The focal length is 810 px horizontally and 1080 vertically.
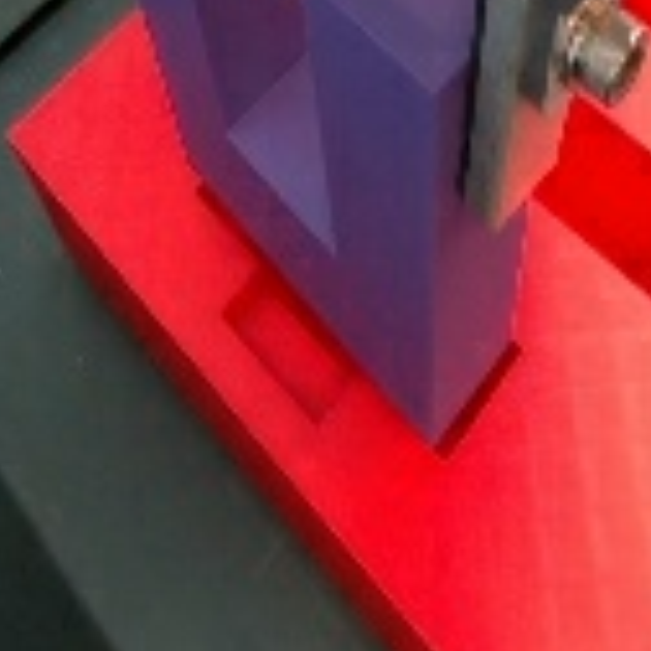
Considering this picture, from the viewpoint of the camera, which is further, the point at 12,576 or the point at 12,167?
the point at 12,167

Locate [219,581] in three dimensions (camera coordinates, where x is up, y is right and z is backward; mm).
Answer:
(-61, -34, -266)

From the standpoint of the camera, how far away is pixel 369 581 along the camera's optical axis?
0.21 meters

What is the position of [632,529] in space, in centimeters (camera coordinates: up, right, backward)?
(-3.9, 7.8, -20.3)

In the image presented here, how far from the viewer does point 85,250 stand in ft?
0.92

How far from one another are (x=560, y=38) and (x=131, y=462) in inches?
8.30

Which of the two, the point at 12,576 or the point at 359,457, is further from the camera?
the point at 12,576

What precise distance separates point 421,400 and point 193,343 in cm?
7.6

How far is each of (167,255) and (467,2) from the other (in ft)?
0.47

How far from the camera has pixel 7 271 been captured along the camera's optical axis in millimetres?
321

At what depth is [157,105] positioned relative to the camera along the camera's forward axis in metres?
0.27

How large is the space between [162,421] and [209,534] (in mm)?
37

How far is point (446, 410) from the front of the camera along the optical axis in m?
0.20

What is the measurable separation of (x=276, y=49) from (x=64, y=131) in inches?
3.98

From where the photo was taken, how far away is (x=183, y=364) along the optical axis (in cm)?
25.0

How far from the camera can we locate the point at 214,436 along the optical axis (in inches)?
11.20

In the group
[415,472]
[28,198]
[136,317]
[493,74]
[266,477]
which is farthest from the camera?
[28,198]

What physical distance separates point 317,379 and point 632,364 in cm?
9.0

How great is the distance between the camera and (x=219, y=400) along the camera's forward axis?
234mm

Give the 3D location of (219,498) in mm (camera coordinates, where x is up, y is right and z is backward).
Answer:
(-43, -35, -276)

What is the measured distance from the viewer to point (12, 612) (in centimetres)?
23.5

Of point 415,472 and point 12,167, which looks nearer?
point 415,472

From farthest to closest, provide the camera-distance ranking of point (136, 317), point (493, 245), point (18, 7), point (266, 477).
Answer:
point (18, 7)
point (136, 317)
point (266, 477)
point (493, 245)
